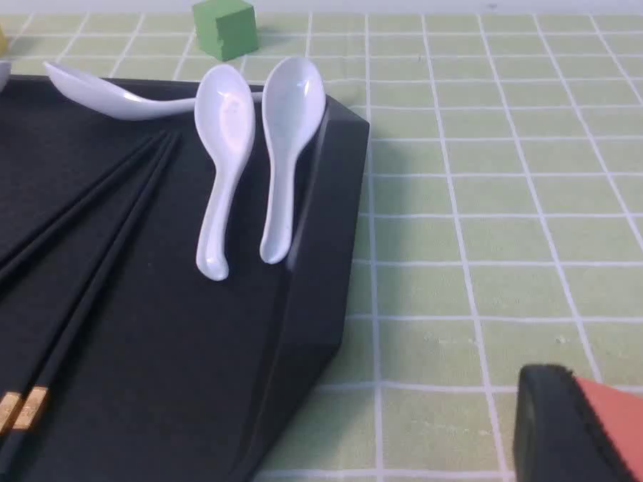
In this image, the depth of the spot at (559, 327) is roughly 31.4 cm.
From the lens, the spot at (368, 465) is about 26.1 cm away.
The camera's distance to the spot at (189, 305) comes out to 32.0 cm.
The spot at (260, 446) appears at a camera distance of 25.2 cm.
